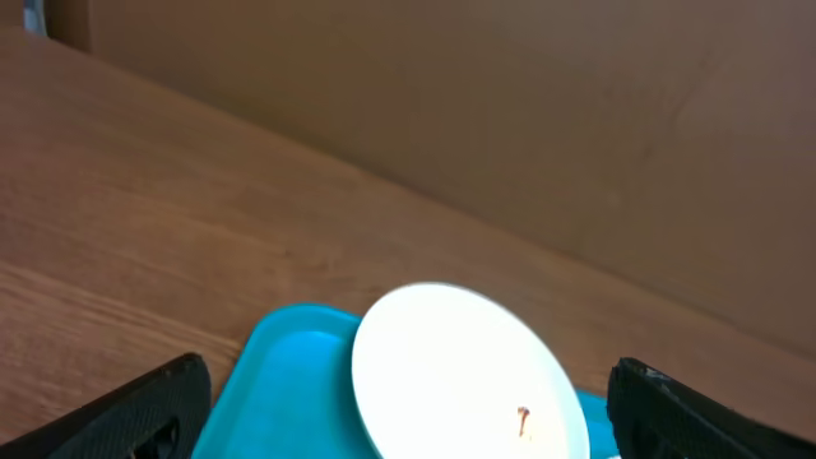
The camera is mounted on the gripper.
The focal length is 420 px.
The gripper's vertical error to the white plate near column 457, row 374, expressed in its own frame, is 17.8 centimetres down.
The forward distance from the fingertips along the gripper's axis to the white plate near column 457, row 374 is 17.8 centimetres.
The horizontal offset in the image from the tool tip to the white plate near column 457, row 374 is 3.9 centimetres right.
